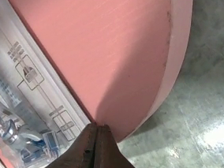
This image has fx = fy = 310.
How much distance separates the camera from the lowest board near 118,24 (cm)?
11.7 cm
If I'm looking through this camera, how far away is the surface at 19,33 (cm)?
15.3 cm
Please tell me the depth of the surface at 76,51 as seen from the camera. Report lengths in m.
0.137 m
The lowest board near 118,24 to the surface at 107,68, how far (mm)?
21 mm
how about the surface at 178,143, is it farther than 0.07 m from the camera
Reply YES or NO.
YES
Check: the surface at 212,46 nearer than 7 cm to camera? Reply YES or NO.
NO
